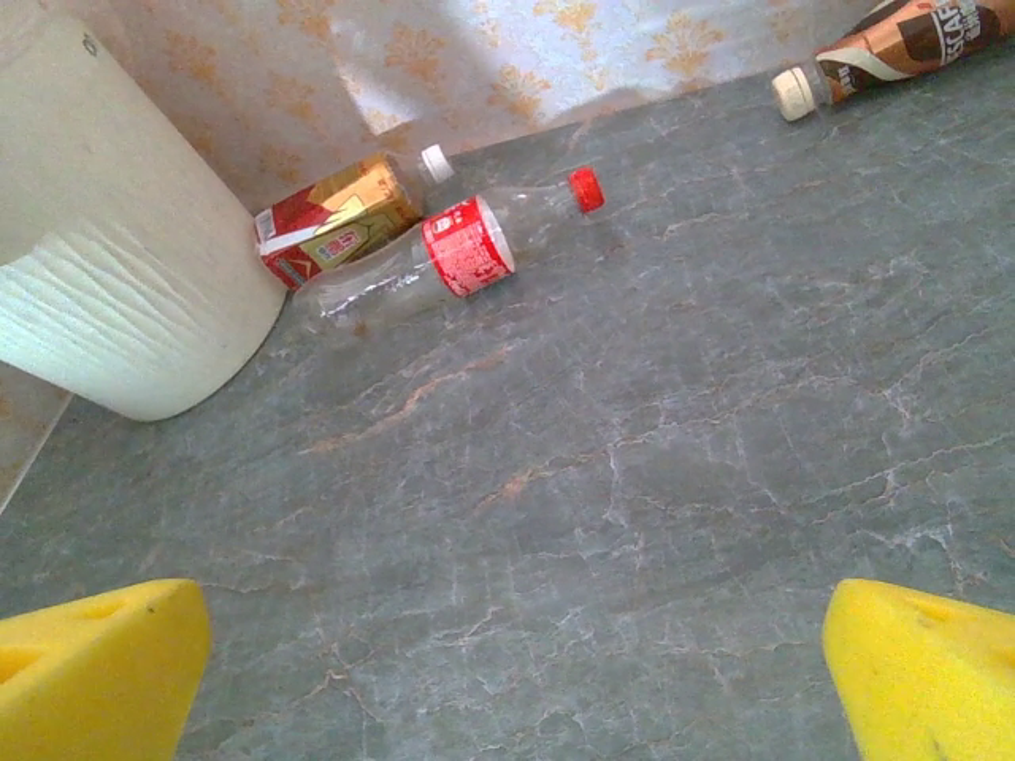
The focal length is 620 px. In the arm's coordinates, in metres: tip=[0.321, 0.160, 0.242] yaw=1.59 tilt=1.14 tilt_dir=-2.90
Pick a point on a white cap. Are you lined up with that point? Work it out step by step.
White cap: pixel (790, 87)
Spot straight below the gripper: (741, 749)
Offset right in the picture ≈ 0.117 m
Offset up in the picture ≈ 0.379 m
Picture right, in the arm's axes = (cos(yaw), sin(yaw)) = (cos(1.59), sin(1.59)) = (-0.019, 1.000)
Picture up, in the arm's axes = (-sin(yaw), cos(yaw)) = (-1.000, -0.019)
Move = offset right × picture right + offset up × picture up = 0.117 × (-0.019, 1.000) + 0.379 × (-1.000, -0.019) = (-0.381, 0.110) m
Target = tip + move = (0.321, 0.160) + (-0.381, 0.110) = (-0.060, 0.270) m
Distance to move = √((-0.381)² + 0.110²) = 0.397 m
Lined up (within 0.02 m)? 0.397 ≥ 0.02, so no
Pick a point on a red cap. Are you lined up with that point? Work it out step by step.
Red cap: pixel (587, 189)
Spot straight below the gripper: (741, 749)
Offset right in the picture ≈ -0.028 m
Offset up in the picture ≈ 0.332 m
Picture right, in the arm's axes = (cos(yaw), sin(yaw)) = (cos(1.59), sin(1.59)) = (-0.019, 1.000)
Picture up, in the arm's axes = (-sin(yaw), cos(yaw)) = (-1.000, -0.019)
Move = offset right × picture right + offset up × picture up = -0.028 × (-0.019, 1.000) + 0.332 × (-1.000, -0.019) = (-0.331, -0.034) m
Target = tip + move = (0.321, 0.160) + (-0.331, -0.034) = (-0.010, 0.126) m
Distance to move = √((-0.331)² + (-0.034)²) = 0.333 m
Lined up (within 0.02 m)? 0.333 ≥ 0.02, so no
